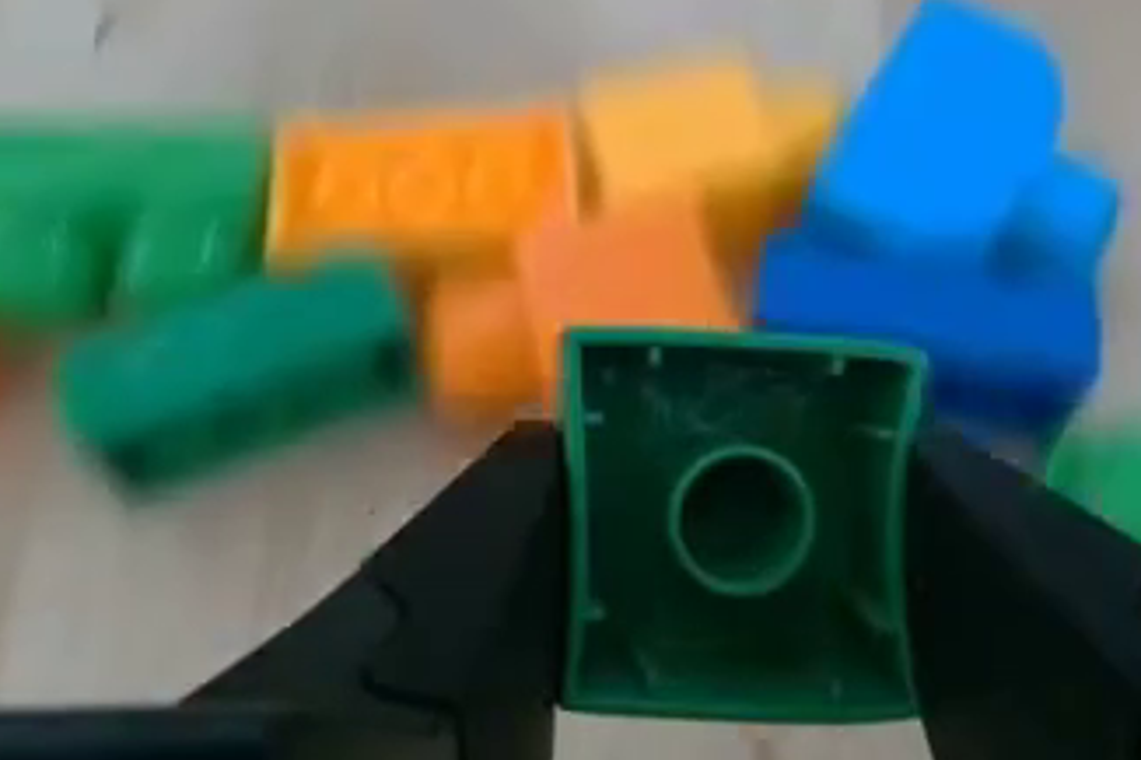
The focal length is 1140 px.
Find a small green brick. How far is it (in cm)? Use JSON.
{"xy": [103, 208], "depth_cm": 22.7}
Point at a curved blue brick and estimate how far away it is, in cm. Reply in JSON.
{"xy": [943, 145], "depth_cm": 23.0}
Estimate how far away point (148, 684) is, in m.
0.210
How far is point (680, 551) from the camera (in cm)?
9.5
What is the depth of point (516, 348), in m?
0.216
